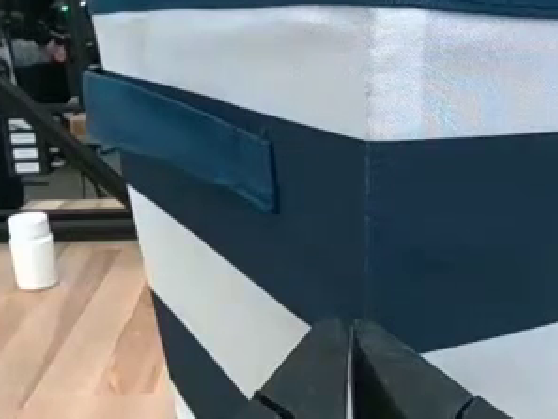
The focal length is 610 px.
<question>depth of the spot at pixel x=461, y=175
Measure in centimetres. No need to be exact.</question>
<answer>15 cm</answer>
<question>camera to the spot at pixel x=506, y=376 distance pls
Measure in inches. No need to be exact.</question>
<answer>8 in</answer>
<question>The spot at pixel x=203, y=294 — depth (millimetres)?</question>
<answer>281 mm</answer>
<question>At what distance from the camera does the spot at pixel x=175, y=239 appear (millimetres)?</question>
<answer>298 mm</answer>
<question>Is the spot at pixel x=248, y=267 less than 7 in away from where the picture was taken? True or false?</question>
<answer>false</answer>
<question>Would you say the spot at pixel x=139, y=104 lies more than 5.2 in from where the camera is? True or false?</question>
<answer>true</answer>
